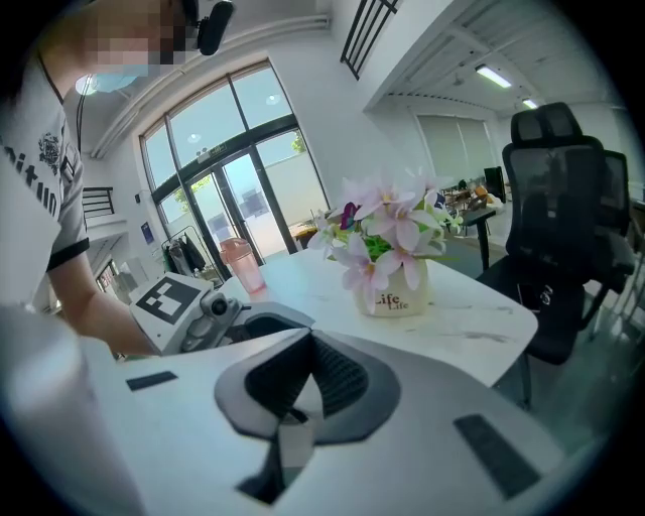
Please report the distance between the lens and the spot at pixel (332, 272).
About 1.3 feet.
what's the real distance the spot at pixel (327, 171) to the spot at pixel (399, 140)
It comes to 5.1 feet.
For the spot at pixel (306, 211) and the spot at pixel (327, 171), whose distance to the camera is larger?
That would be the spot at pixel (306, 211).
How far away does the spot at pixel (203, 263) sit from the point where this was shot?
About 8.5 feet from the camera.
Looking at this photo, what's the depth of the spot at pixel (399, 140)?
Looks like 7.1 feet.
